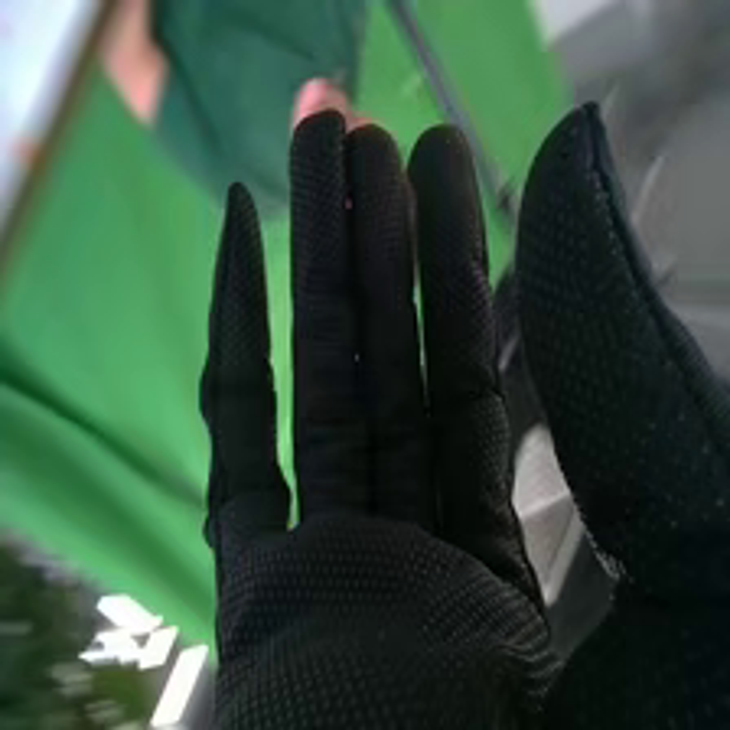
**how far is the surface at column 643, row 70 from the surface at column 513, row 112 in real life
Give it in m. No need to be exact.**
2.8 meters

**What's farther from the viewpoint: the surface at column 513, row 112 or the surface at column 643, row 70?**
the surface at column 643, row 70

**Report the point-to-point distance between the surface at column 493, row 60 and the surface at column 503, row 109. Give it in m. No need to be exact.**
0.1 meters

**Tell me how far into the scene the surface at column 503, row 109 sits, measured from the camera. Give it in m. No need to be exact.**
1.5 meters

